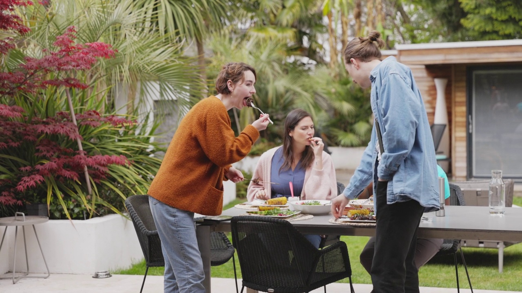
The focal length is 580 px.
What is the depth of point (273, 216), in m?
3.291
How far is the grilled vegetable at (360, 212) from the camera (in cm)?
320.7
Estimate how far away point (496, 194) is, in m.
3.307
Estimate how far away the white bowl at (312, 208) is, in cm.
347.3
